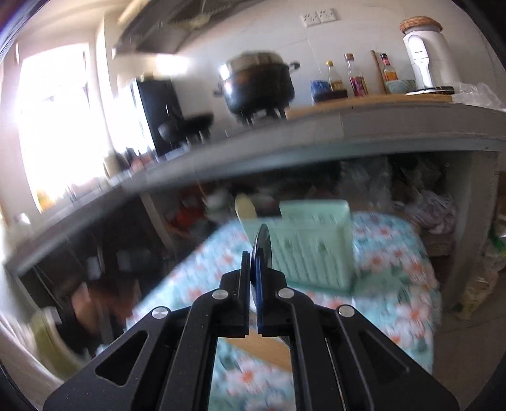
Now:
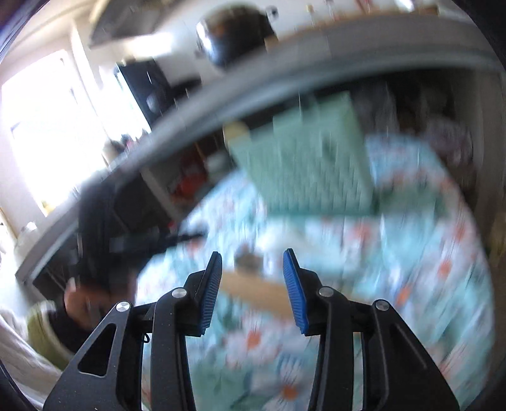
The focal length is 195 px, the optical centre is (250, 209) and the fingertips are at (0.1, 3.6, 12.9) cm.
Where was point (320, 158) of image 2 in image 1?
[315, 252]
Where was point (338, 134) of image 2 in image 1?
[331, 241]
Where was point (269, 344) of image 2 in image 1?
[259, 381]
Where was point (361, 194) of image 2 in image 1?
[341, 280]
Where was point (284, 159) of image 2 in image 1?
[286, 247]
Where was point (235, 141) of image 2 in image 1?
[245, 217]
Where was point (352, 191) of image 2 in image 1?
[334, 277]
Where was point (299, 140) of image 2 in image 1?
[300, 237]
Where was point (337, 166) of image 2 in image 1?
[326, 260]
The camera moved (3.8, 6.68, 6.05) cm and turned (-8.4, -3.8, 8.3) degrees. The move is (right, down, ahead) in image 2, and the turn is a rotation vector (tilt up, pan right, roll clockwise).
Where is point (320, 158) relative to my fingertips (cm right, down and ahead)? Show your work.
Same point in image 1: (315, 252)
Lens distortion: too large to triangulate
Estimated depth ≈ 20.8 cm
Right of the camera ≈ 8.0 cm
Down from the camera ≈ -5.8 cm
From the fingertips = (right, down, depth) − fingertips = (8.0, -5.8, 20.8) − (0.1, 3.6, 12.9) = (7.9, -9.4, 7.9) cm
Between the fingers? no
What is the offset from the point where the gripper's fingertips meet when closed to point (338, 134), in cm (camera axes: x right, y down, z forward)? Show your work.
Same point in image 1: (331, 241)
Lens distortion: too large to triangulate
Estimated depth ≈ 17.3 cm
Right of the camera ≈ 8.9 cm
Down from the camera ≈ -7.5 cm
From the fingertips = (right, down, depth) − fingertips = (8.9, -7.5, 17.3) − (0.1, 3.6, 12.9) = (8.8, -11.1, 4.4) cm
Between the fingers? no
